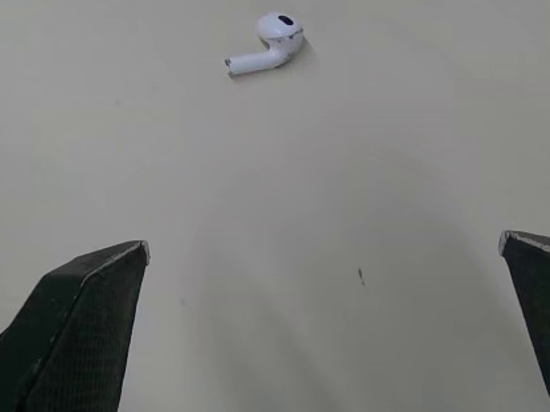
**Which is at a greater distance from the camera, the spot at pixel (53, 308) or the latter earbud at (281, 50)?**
The latter earbud at (281, 50), it's more distant.

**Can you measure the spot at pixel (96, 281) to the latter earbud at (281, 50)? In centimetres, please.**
approx 13.3 centimeters

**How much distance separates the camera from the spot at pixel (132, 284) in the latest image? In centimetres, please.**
The camera is 9.5 centimeters from the spot at pixel (132, 284) in the latest image.

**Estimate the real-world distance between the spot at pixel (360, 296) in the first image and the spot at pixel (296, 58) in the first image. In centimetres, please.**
About 9.0 centimeters apart.

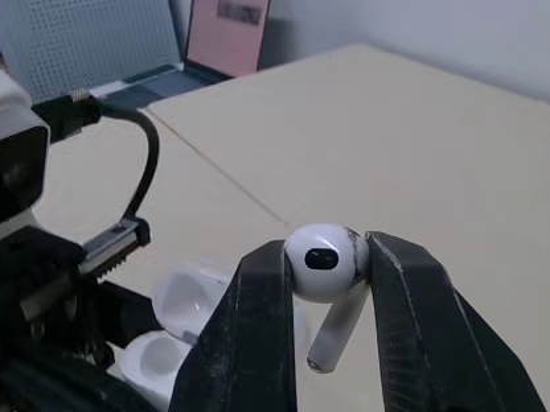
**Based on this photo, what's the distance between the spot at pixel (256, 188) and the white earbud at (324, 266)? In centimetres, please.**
Roughly 41.4 centimeters.

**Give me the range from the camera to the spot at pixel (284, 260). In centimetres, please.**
9.0 centimeters or so.

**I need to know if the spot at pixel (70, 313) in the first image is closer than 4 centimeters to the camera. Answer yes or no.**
No

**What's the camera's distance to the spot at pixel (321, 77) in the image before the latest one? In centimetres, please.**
Close to 18.9 centimeters.

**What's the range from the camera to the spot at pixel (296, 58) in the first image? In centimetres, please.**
About 19.1 centimeters.

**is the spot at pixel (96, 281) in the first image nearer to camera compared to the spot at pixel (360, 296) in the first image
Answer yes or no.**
Yes

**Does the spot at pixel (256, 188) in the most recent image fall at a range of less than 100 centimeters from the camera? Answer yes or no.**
Yes

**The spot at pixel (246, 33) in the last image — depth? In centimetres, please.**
Approximately 104.8 centimeters.

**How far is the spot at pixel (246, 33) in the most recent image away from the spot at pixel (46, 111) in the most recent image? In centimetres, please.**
Roughly 92.8 centimeters.

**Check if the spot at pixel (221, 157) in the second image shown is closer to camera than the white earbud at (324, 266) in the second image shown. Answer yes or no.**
No

